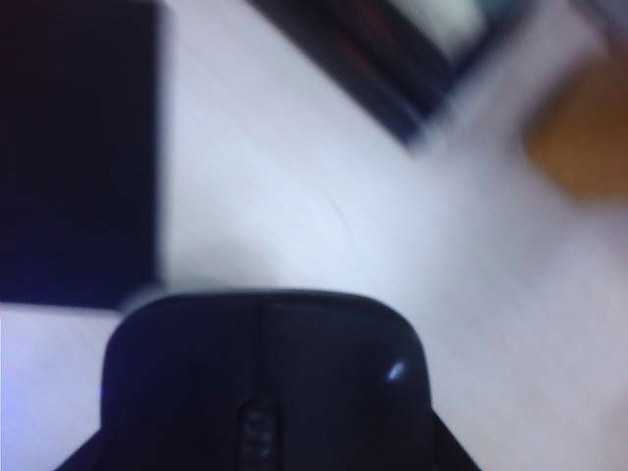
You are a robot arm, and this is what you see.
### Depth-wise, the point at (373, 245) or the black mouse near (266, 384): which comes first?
black mouse near (266, 384)

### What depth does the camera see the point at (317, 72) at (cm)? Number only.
26.5

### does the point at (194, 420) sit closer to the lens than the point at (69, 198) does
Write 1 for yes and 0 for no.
1

